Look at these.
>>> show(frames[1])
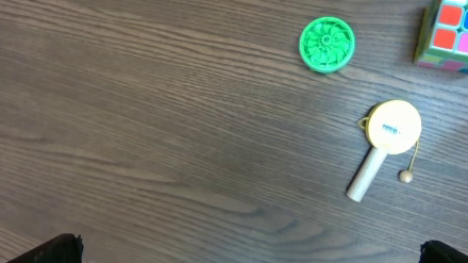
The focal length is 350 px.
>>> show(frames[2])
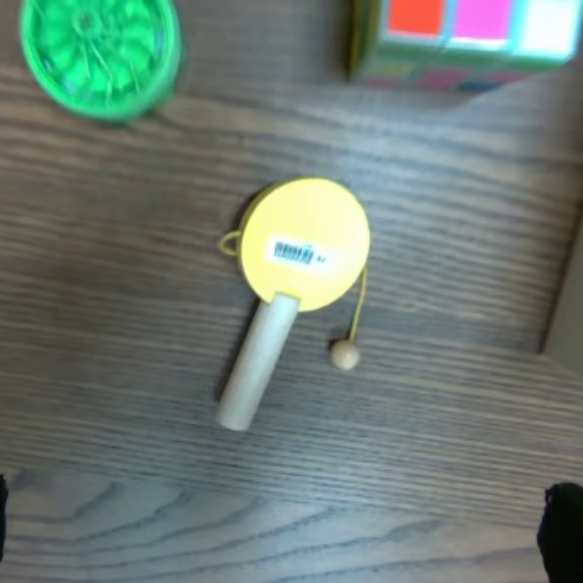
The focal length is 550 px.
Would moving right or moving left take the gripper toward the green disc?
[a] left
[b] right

[a] left

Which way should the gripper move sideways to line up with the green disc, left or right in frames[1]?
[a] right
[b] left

[a] right

